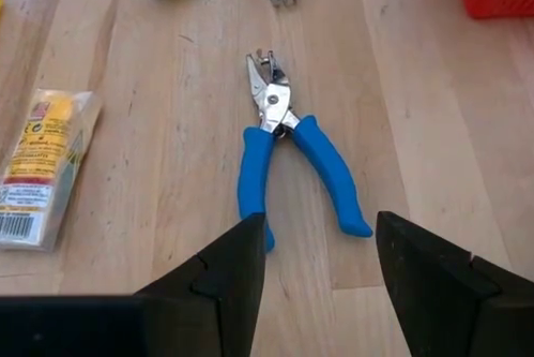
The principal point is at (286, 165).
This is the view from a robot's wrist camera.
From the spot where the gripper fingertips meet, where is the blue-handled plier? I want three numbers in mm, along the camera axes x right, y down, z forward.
(-16, -43, 96)

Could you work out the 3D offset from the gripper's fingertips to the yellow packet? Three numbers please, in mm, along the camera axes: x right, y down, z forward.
(-148, 10, 66)

